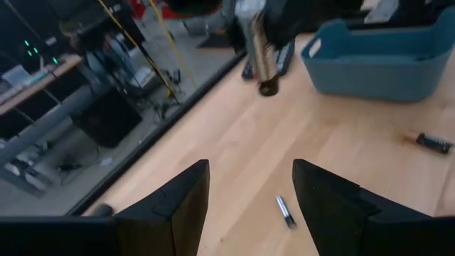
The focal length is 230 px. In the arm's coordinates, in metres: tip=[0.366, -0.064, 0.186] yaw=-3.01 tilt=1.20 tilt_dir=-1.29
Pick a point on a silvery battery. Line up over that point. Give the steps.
Silvery battery: at (285, 212)
Spot straight below the gripper: below the picture
Offset right in the picture ≈ -0.011 m
Offset up in the picture ≈ 0.079 m
Picture right, in the arm's axes = (cos(yaw), sin(yaw)) = (cos(-3.01), sin(-3.01)) = (-0.991, -0.131)
Picture up, in the arm's axes = (-sin(yaw), cos(yaw)) = (0.131, -0.991)
Move = offset right × picture right + offset up × picture up = -0.011 × (-0.991, -0.131) + 0.079 × (0.131, -0.991) = (0.021, -0.077) m
Goal = tip + move = (0.366, -0.064) + (0.021, -0.077) = (0.387, -0.141) m
Length of the move = √(0.021² + (-0.077)²) = 0.080 m
Already lined up (within 0.02 m)? 0.080 ≥ 0.02, so no
